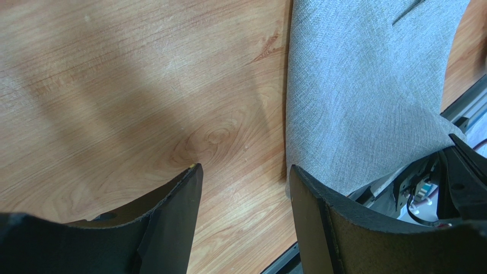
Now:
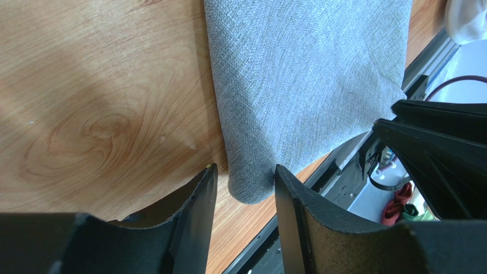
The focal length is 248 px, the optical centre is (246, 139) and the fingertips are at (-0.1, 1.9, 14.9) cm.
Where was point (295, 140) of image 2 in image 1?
[348, 162]
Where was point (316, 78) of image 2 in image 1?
[364, 114]
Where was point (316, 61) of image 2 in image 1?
[363, 101]
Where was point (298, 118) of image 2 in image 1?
[351, 145]
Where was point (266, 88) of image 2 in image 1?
[324, 119]
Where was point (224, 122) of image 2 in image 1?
[290, 141]
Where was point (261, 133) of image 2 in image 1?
[318, 151]
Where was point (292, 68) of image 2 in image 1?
[343, 105]
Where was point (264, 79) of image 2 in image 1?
[323, 112]
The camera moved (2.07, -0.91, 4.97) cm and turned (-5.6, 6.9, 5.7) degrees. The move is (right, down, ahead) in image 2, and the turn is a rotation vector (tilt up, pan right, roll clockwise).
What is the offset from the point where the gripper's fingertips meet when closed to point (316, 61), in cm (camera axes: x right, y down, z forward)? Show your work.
Same point in image 1: (363, 101)
Lens distortion: small
Without the rotation = (363, 101) rotated by (5.6, -6.9, -5.7) degrees = (325, 68)
Parallax in x = 325 - 316 = 9 px, too small to triangulate
Estimated depth ≈ 17.1 cm
Right of the camera = (x - centre x) * depth / focal length = (316 - 246) * 17.1 / 248 = 4.8 cm
Down from the camera = (y - centre y) * depth / focal length = (61 - 139) * 17.1 / 248 = -5.4 cm
Offset = (right, down, depth) - fingertips = (4.8, -5.4, 17.1) - (-0.1, 1.9, 14.9) = (4.9, -7.3, 2.2) cm
Between the fingers? no
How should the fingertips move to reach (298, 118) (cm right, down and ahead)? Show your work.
Same point in image 1: (351, 145)
Lens distortion: too large to triangulate
Estimated depth ≈ 16.8 cm
Right of the camera = (x - centre x) * depth / focal length = (298 - 246) * 16.8 / 248 = 3.5 cm
Down from the camera = (y - centre y) * depth / focal length = (118 - 139) * 16.8 / 248 = -1.4 cm
Offset = (right, down, depth) - fingertips = (3.5, -1.4, 16.8) - (-0.1, 1.9, 14.9) = (3.6, -3.3, 1.9) cm
Between the fingers? no
